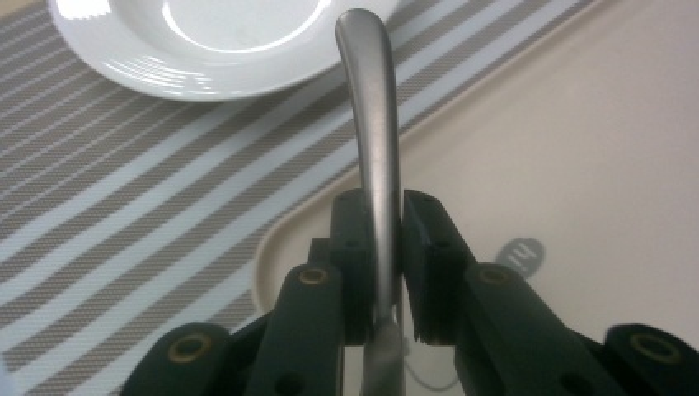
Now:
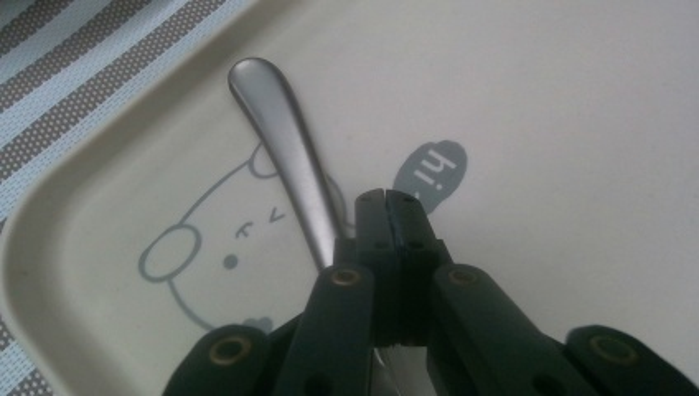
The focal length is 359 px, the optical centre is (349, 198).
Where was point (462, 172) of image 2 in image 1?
[540, 261]
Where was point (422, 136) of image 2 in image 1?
[515, 230]
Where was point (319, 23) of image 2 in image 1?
[448, 142]
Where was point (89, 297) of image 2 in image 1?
hidden
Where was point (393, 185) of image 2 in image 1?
[492, 263]
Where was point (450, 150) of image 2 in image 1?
[533, 245]
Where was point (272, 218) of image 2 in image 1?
hidden
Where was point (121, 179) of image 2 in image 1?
[310, 233]
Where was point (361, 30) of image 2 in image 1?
[477, 150]
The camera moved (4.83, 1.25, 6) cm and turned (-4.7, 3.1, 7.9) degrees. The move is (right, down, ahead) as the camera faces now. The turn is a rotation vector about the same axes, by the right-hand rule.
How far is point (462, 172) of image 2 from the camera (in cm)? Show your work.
In image 1: (540, 261)
Lens distortion: small
Without the rotation = (540, 261) rotated by (4.7, -3.1, -7.9) degrees = (519, 205)
Disparity in x = 519 - 462 = 57 px
Pixels from centre = 519 - 349 = 170 px
Depth = (focal length * move right - pixels from centre * move ahead) / disparity = (359 * 4.83 - 170 * 6) / 57 = (1733.97 - 1020) / 57 = 713.97 / 57 = 12.5 cm
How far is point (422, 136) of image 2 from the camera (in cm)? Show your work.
In image 1: (515, 230)
Lens distortion: small
Without the rotation = (515, 230) rotated by (4.7, -3.1, -7.9) degrees = (493, 179)
Disparity in x = 493 - 422 = 71 px
Pixels from centre = 493 - 349 = 144 px
Depth = (focal length * move right - pixels from centre * move ahead) / disparity = (359 * 4.83 - 144 * 6) / 71 = (1733.97 - 864) / 71 = 869.97 / 71 = 12.3 cm
